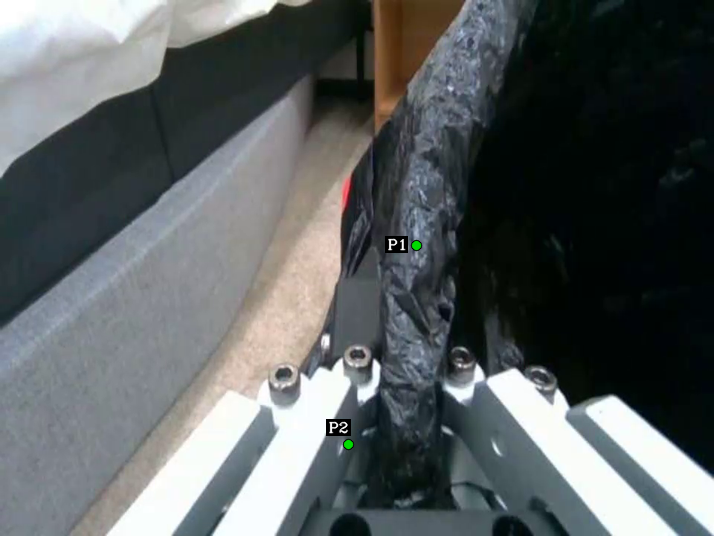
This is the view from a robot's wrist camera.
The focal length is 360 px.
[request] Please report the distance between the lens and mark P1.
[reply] 9.8cm or so.
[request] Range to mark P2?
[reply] Around 8.8cm.
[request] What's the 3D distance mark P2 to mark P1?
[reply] The distance is about 4.2cm.
